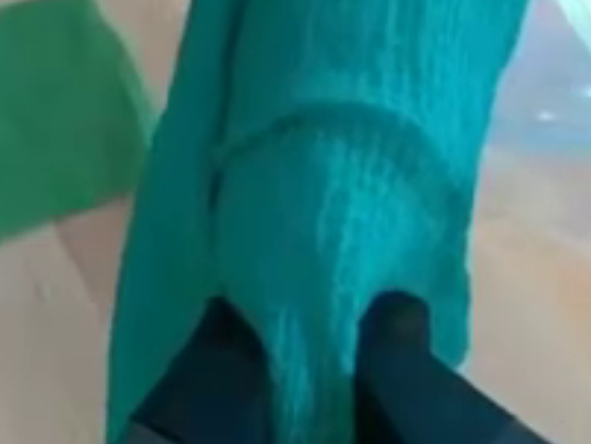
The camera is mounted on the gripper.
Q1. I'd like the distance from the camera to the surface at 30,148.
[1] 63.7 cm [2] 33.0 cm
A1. 2

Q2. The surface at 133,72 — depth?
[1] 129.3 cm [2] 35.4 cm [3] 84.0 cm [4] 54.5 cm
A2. 2

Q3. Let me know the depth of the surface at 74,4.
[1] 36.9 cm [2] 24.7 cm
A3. 1

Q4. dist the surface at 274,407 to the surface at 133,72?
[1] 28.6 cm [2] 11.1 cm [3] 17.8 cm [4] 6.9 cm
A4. 1

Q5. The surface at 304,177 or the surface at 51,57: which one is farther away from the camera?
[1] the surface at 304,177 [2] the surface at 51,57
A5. 2

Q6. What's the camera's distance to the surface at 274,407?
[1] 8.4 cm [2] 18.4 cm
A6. 1

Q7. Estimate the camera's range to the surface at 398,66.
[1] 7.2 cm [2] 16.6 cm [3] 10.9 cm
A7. 3

